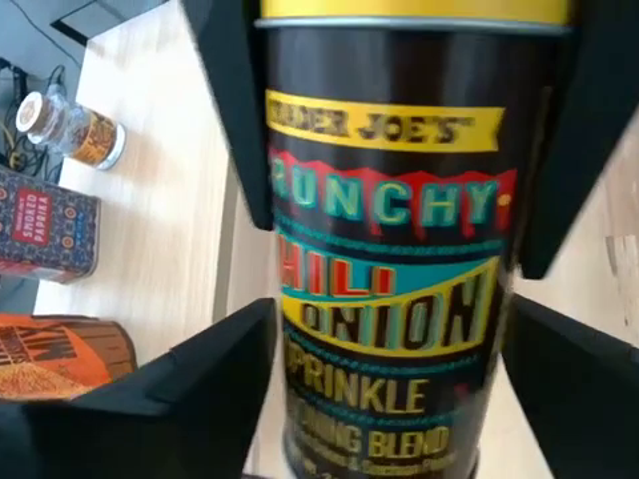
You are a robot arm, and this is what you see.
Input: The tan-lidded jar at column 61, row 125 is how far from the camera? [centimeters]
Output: 30.2
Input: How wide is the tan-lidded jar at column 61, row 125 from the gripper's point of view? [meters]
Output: 0.037
